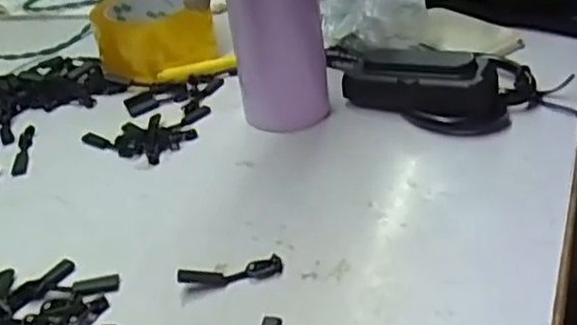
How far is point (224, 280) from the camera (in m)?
0.340
